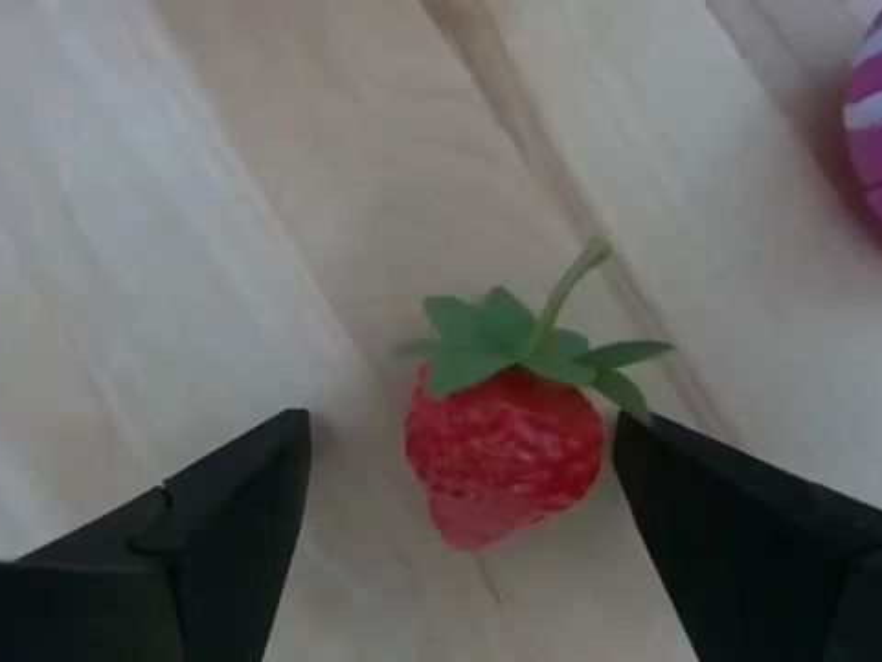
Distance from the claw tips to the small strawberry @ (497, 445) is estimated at 0.022 m.
